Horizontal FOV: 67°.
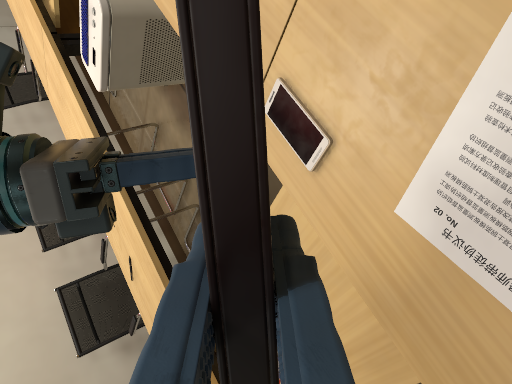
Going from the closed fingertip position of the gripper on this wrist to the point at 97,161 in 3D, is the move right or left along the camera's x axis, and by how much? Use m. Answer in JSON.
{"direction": "left", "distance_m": 0.104}

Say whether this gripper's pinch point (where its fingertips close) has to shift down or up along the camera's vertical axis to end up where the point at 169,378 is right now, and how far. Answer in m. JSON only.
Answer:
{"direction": "down", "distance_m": 0.021}

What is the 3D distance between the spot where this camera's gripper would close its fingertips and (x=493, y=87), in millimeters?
311

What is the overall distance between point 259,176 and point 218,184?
1.0 cm

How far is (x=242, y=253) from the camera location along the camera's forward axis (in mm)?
101

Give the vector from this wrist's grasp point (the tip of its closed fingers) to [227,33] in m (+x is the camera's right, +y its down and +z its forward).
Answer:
(-0.002, -0.053, -0.084)

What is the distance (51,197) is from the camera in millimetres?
234

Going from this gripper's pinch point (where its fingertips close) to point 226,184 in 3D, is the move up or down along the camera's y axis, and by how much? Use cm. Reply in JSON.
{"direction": "up", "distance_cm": 2.0}

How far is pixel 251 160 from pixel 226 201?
12 mm

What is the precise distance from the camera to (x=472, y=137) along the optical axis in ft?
1.243

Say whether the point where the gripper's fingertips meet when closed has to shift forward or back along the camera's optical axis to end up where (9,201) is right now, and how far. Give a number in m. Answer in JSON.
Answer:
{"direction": "forward", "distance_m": 0.073}

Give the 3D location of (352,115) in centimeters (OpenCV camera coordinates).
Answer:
(12.3, -9.8, 49.3)

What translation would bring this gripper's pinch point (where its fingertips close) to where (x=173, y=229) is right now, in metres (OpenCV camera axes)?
(-0.705, 0.304, 3.144)

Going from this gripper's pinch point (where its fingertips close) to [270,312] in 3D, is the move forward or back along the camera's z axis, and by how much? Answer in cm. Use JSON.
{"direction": "back", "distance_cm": 6.0}

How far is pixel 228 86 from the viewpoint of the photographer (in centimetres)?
8.7

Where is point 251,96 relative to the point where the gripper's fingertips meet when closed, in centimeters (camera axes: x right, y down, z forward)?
(0.3, -4.0, -7.9)

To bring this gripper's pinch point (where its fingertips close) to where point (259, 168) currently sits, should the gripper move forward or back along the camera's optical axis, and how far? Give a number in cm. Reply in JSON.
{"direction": "back", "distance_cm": 7.3}

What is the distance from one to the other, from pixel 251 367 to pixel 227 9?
0.316ft

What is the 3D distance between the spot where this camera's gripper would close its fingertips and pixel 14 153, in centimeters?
17.0

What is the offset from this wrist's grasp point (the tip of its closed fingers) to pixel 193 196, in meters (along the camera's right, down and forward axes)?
(-0.451, 0.014, 2.634)
